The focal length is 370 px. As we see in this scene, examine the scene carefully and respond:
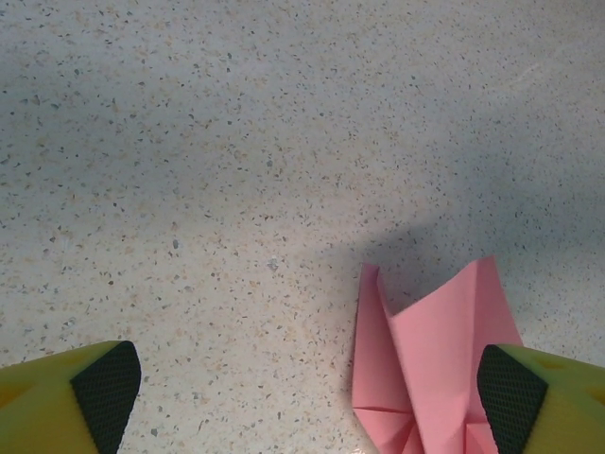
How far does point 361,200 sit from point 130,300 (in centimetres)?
17.5

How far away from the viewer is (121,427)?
87mm

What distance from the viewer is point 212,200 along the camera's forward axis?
239 millimetres

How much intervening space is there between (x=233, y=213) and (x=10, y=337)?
13.4 centimetres

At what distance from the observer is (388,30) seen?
0.334 meters

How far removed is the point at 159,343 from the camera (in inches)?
8.30

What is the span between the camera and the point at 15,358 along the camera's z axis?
0.184 meters

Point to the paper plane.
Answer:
(425, 359)

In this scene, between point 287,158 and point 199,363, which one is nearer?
point 199,363

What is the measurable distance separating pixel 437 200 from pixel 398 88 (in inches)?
4.12

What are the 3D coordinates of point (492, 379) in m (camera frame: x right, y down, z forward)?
(0.045, 0.037, 0.087)

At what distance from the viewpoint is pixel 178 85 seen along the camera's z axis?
0.245m

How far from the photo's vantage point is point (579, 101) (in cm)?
44.3

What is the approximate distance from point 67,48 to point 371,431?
31.6 cm

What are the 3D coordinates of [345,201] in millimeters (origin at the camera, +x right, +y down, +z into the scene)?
(33, -19, 280)

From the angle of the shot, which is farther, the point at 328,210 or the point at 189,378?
the point at 328,210

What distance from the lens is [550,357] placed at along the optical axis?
8.0 cm

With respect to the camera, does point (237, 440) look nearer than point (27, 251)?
No
